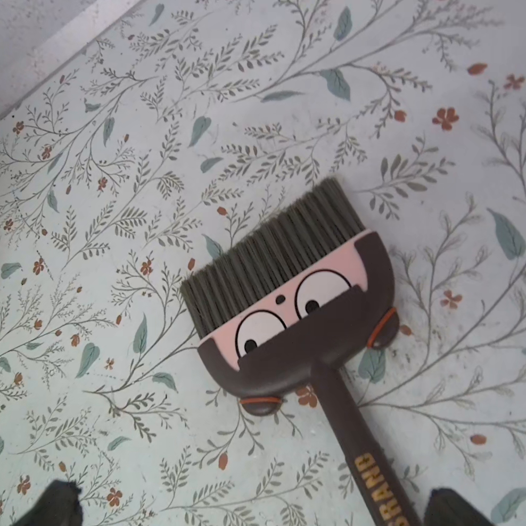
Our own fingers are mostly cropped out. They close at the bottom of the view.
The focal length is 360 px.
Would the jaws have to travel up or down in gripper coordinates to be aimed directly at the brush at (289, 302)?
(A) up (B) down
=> (B)
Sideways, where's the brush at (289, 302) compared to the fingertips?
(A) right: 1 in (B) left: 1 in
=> (A)
